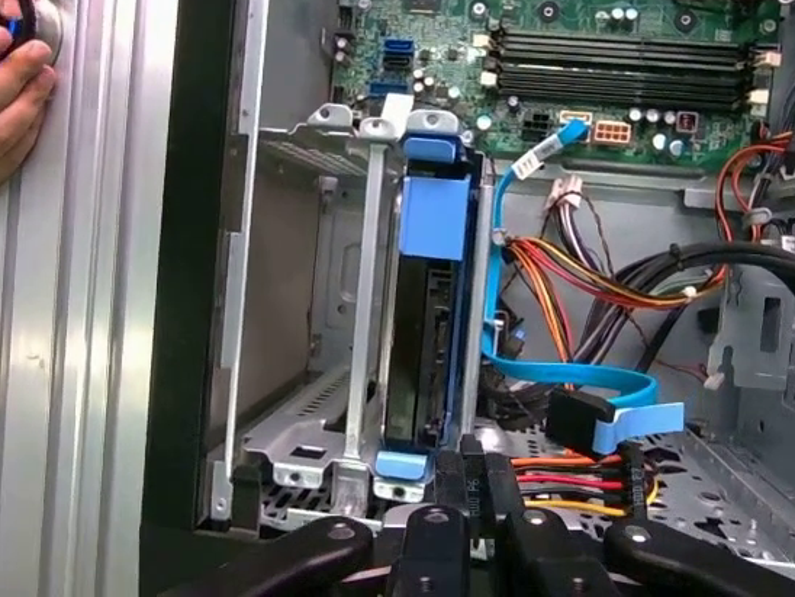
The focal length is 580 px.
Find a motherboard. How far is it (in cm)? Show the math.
Position in the image: (527, 16)
Opposite edges: (340, 16), (776, 37)
Apparent size = sqrt((776 - 340)^2 + (37 - 16)^2) = 437 px
Physical size: about 24.3 cm
Distance = focal length * physical size / apparent size = 580 * 24.3 / 437 = 32.3 cm
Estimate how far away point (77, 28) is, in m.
0.37
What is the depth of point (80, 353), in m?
0.38
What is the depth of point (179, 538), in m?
0.18
